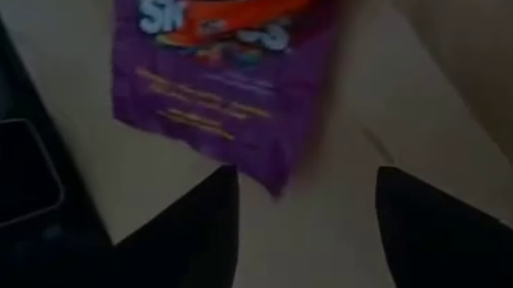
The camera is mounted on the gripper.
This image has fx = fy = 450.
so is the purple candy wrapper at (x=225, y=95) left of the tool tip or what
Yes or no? yes
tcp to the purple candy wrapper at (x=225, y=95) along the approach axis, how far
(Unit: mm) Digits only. 34
